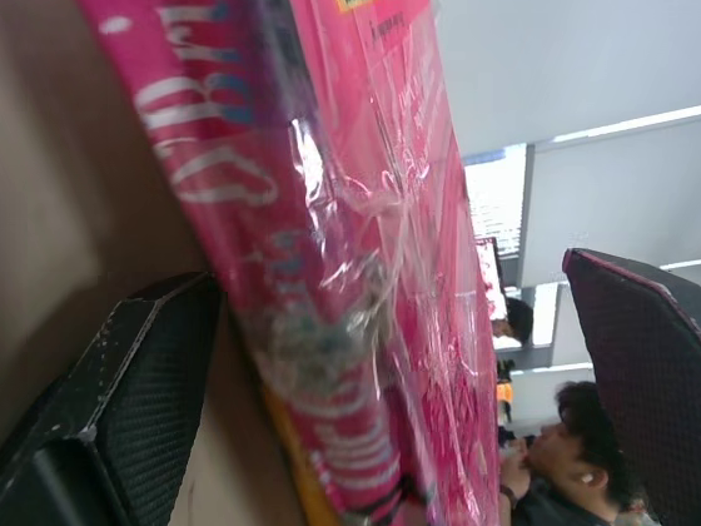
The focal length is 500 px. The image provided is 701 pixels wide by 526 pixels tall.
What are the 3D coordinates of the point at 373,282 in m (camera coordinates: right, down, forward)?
(0.004, 0.003, 0.079)

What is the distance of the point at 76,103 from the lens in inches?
3.13

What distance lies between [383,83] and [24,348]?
84 millimetres

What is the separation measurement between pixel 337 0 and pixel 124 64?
3.9 cm

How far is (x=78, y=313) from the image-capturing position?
80 millimetres

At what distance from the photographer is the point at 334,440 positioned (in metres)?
0.084

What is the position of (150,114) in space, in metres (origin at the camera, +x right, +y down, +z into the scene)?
(-0.027, -0.020, 0.067)

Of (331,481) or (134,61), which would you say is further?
(331,481)

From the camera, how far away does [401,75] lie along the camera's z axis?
121 millimetres

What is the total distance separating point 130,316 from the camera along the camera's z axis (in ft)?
0.228

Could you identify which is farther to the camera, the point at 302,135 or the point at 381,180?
the point at 381,180

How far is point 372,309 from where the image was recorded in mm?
78

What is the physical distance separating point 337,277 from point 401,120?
0.057 metres

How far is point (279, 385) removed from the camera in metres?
0.083

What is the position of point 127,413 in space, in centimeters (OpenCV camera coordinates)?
(-2.9, 1.9, 6.3)

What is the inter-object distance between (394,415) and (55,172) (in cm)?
6.9

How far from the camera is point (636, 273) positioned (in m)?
0.080

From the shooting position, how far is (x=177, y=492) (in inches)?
2.97

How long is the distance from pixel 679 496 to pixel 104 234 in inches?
3.82
